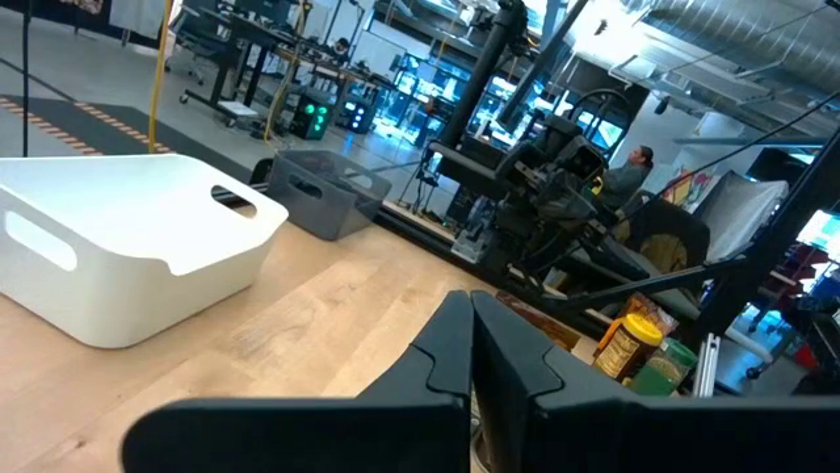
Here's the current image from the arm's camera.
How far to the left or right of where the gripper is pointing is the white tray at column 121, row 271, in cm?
19.7 cm left
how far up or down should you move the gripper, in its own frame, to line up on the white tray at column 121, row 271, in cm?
5.1 cm down
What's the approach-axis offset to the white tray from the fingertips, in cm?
around 14.1 cm
